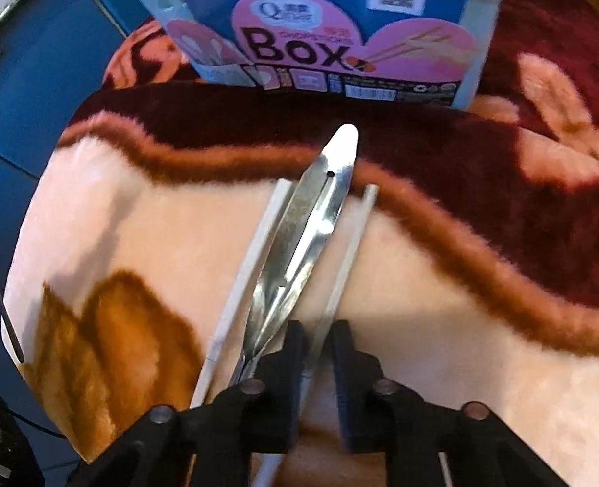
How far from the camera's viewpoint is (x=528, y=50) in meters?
0.135

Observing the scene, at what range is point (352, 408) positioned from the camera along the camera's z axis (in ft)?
0.230

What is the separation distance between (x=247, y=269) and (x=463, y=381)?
0.107m

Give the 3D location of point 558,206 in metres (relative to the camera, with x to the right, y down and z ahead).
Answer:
(0.126, -0.020, 0.106)

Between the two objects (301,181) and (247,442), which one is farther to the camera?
(301,181)

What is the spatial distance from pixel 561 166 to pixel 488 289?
0.085 meters

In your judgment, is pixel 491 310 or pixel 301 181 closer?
pixel 491 310

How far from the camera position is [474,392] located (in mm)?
97

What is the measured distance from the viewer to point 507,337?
0.100 meters

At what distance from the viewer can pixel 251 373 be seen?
4.83 inches

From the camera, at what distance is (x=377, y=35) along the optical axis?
0.098 m

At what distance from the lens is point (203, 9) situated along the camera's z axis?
0.339ft

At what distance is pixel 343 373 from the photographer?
0.085 m

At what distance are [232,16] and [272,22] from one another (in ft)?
0.065

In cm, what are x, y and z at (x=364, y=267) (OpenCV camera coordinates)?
(2.7, 1.0, 12.4)

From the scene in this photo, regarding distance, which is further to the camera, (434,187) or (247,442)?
(434,187)

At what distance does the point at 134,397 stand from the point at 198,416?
103 mm
